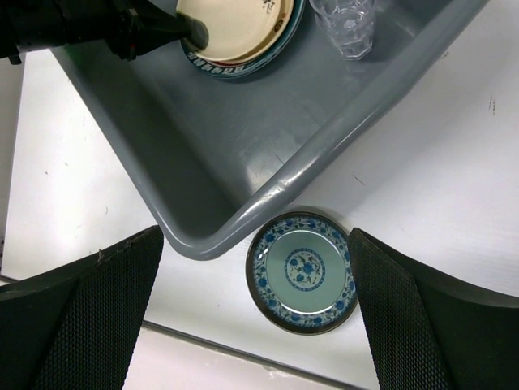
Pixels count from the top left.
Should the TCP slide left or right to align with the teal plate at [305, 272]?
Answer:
Right
